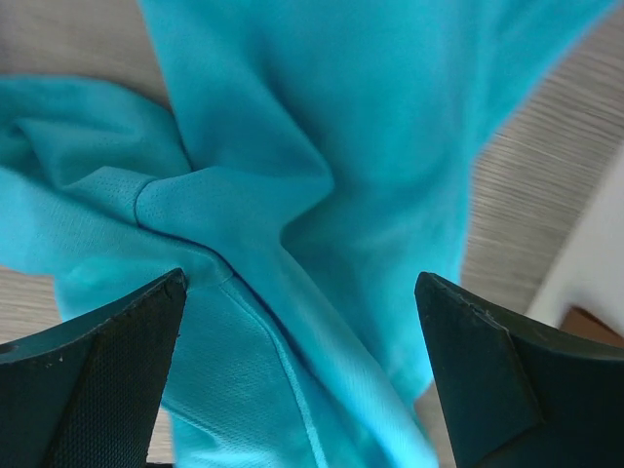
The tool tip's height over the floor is 44 millimeters.
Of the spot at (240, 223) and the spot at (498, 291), the spot at (240, 223) is higher.
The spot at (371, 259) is 20 millimeters above the floor.
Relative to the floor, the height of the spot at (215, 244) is 47 millimeters.
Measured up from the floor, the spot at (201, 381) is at 62 millimeters.
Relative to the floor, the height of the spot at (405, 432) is 60 millimeters.
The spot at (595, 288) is 30 millimeters above the floor.
